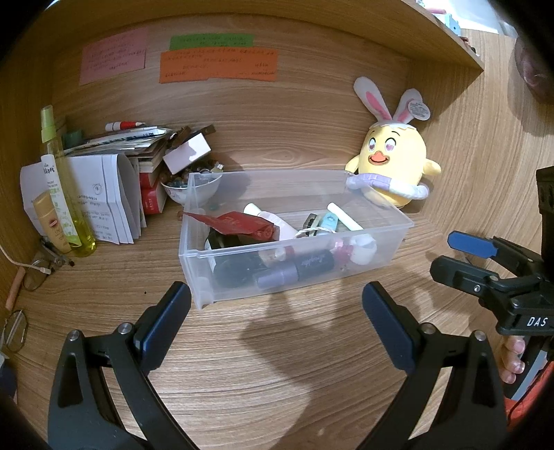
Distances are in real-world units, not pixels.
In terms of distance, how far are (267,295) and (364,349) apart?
11.6cm

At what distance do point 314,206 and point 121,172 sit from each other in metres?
0.302

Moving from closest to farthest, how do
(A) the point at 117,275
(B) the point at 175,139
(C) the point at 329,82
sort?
1. (A) the point at 117,275
2. (B) the point at 175,139
3. (C) the point at 329,82

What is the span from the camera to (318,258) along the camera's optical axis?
0.201 metres

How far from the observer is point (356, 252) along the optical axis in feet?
0.713

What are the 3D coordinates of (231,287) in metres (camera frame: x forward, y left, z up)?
(0.188, 0.042, -0.058)

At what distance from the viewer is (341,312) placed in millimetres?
206

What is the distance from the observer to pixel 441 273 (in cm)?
11.1

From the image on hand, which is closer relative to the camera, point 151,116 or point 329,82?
point 151,116

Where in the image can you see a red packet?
(239,223)

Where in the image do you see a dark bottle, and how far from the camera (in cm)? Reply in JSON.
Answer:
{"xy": [298, 268], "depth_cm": 20.2}

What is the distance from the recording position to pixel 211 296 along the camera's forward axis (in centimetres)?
18.8

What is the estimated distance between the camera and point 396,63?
1.090 ft

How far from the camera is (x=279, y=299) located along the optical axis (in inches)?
8.47

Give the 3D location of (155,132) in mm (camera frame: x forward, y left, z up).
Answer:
(236, 165, 125)

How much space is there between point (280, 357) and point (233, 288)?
77mm

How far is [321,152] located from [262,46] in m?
0.253

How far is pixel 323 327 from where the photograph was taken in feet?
0.622

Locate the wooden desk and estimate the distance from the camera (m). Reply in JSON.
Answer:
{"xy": [277, 363], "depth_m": 0.156}

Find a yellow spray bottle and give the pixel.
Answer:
[61,187]

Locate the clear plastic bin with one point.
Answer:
[377,222]

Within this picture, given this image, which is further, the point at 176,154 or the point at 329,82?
the point at 329,82
